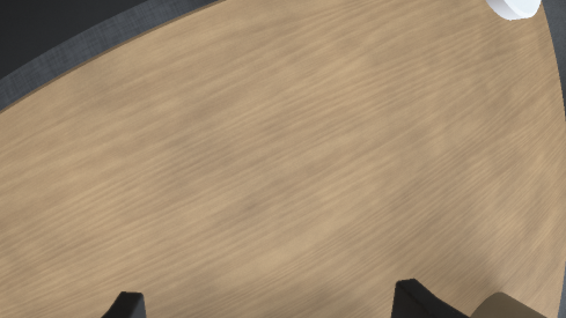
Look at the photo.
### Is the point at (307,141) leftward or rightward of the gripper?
Right

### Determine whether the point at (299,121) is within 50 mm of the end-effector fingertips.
No

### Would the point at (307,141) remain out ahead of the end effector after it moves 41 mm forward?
Yes

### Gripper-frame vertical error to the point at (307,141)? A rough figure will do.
Up 52 mm

